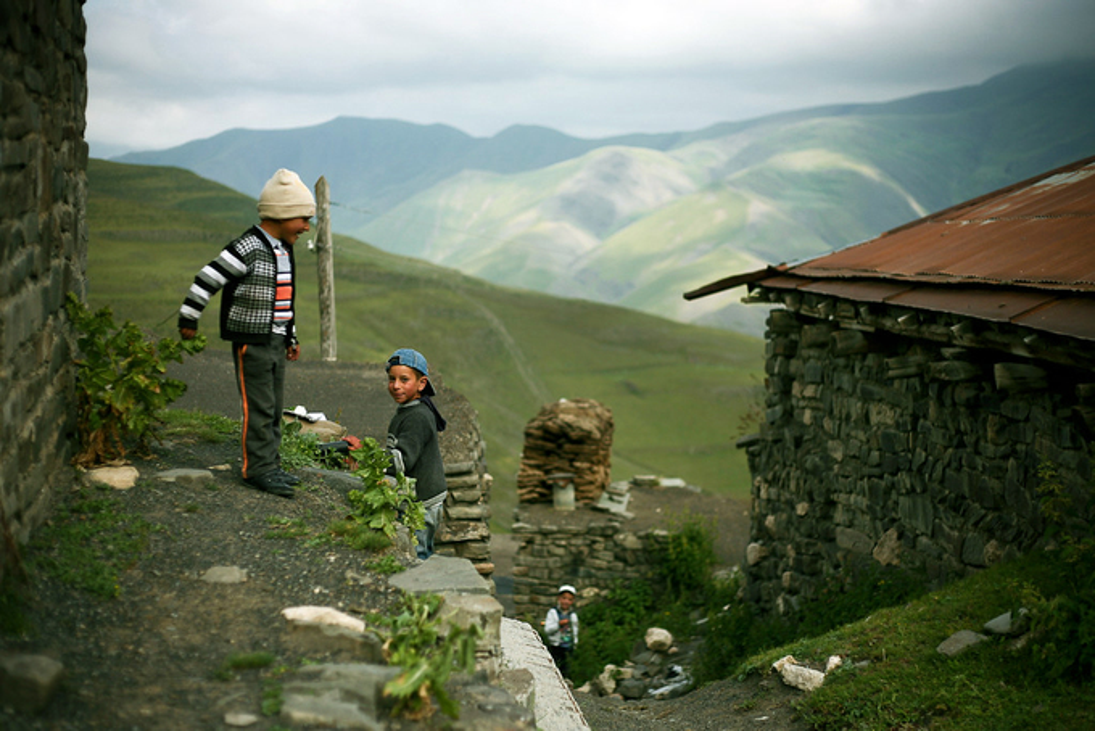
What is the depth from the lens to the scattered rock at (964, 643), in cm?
507.4
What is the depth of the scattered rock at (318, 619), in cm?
347.1
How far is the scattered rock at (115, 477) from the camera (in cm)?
461.5
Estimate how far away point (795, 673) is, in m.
5.646
